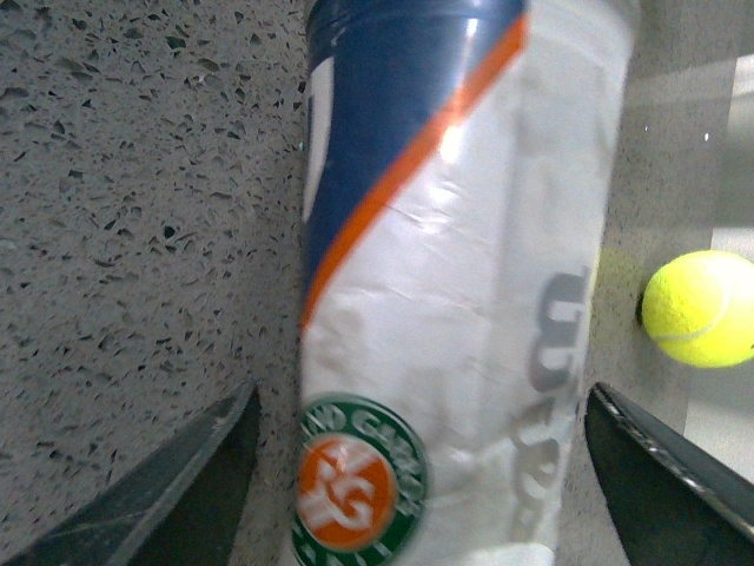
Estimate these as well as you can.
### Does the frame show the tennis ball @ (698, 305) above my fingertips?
Yes

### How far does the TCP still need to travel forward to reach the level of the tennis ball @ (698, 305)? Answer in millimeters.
138 mm

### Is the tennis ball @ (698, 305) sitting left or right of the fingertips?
Right

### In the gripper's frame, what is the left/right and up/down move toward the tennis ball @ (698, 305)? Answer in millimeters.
165 mm right, 64 mm down

